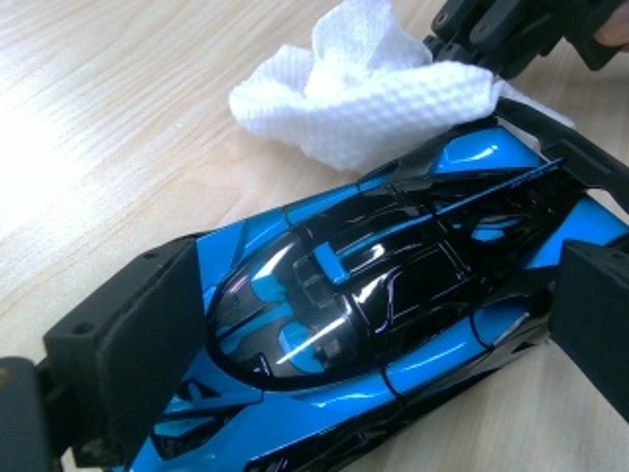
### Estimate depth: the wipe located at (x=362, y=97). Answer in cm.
about 12.8 cm

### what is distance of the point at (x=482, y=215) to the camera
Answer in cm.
about 10.8 cm

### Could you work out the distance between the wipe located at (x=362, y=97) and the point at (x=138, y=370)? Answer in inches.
about 3.8 in

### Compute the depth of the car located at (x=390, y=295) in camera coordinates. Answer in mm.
about 94 mm

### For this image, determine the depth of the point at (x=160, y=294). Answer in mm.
about 72 mm

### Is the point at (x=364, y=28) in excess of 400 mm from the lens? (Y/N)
N

